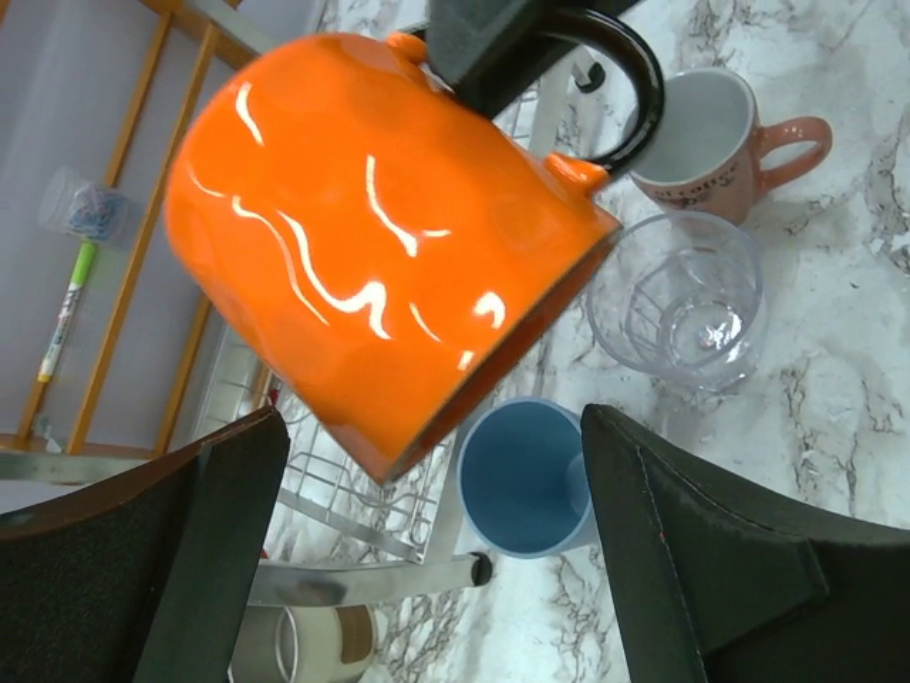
The side of the image the orange mug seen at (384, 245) must move toward to reach the light blue cup seen at (522, 483) is the right.
Horizontal move in the image needed to bring the orange mug to the tan cup seen at (703, 184): right.
Relative to the orange mug, the light blue cup seen at (522, 483) in camera depth is farther.
the depth move for the orange mug to reach the tan cup seen at (703, 184), relative to the camera, is farther
the on-screen vertical direction for getting the light blue cup seen at (522, 483) to the tan cup seen at (703, 184) is up
The answer for where the light blue cup seen at (522, 483) is vertically in the image relative to the orange mug is down.
